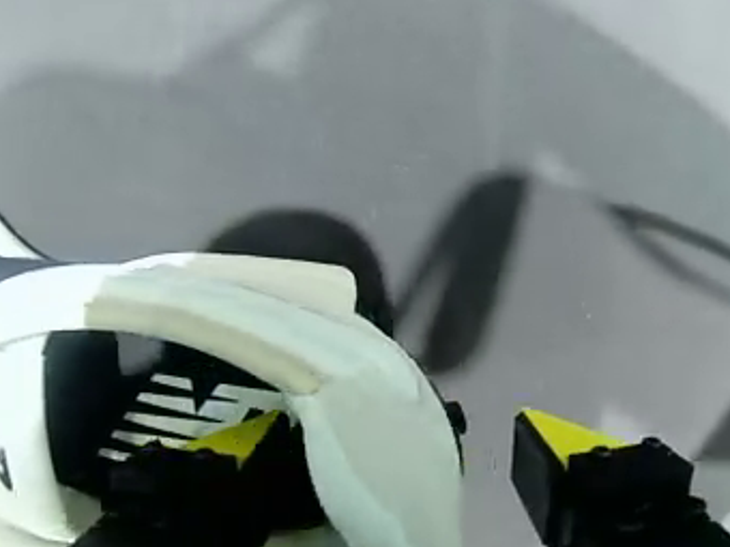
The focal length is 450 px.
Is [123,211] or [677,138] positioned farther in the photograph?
[677,138]

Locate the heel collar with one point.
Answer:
[374,468]

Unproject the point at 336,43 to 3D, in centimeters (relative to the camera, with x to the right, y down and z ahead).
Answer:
(-1.3, -8.9, 16.2)

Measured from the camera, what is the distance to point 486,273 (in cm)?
17.8

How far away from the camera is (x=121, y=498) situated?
6.8 cm

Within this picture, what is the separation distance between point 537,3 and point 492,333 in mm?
155

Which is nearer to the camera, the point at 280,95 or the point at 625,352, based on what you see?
the point at 280,95

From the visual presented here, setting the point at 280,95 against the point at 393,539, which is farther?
the point at 280,95

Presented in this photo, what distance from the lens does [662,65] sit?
191 mm

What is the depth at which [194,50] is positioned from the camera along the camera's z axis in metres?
0.153

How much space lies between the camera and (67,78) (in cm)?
14.4

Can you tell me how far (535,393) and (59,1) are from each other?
0.902 ft

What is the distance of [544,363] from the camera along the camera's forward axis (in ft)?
0.608

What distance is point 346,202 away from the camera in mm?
167

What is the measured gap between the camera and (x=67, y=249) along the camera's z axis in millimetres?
149

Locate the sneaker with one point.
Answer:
(138,404)

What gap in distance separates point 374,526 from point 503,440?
5.11 inches

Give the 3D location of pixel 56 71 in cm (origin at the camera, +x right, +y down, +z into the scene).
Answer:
(-12.9, -8.0, 14.2)

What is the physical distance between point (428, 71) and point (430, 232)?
0.065m
